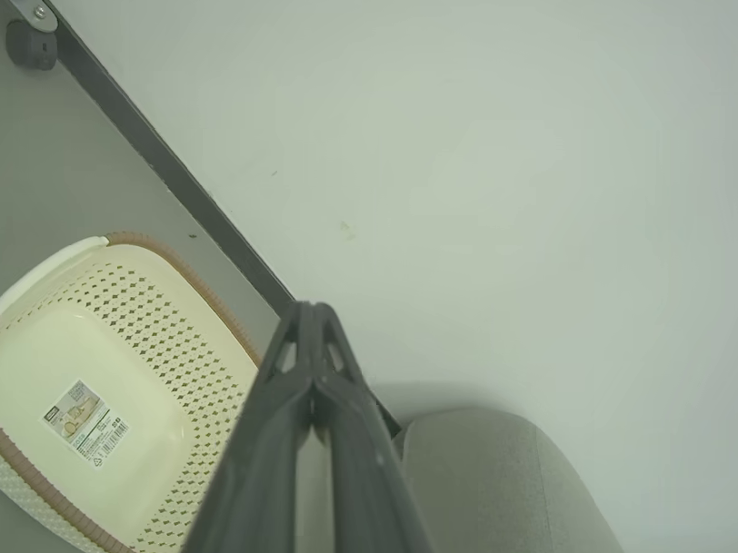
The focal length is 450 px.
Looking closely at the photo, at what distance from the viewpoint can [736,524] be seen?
2.835 feet

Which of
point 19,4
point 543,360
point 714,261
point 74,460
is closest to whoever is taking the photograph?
point 74,460

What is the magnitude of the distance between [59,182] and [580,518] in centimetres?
86.2

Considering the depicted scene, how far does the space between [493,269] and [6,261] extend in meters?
0.628

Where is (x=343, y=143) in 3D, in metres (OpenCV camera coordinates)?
(-0.035, -0.179, 0.610)

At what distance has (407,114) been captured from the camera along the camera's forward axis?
0.577 m

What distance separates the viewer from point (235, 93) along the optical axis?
593 mm

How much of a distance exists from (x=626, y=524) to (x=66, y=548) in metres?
1.021

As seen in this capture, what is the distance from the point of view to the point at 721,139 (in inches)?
21.09

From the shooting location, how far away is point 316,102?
584 millimetres

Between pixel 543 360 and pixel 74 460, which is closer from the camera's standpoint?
pixel 74 460

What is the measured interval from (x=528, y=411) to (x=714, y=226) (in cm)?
40.1

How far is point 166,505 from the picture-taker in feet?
1.529

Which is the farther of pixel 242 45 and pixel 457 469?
pixel 457 469

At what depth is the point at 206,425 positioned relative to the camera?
1.754 feet

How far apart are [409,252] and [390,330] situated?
0.518 feet

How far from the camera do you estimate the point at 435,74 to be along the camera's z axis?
547 mm

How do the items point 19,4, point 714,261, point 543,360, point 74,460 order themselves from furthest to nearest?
1. point 543,360
2. point 714,261
3. point 19,4
4. point 74,460

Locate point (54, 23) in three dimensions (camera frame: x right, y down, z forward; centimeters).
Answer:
(-41.1, -33.9, 53.7)

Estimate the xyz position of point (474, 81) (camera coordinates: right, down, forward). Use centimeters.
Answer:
(12.2, -22.7, 54.5)

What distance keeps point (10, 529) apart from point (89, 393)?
0.497 ft

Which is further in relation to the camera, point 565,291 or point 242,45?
point 565,291

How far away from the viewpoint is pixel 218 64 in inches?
22.64
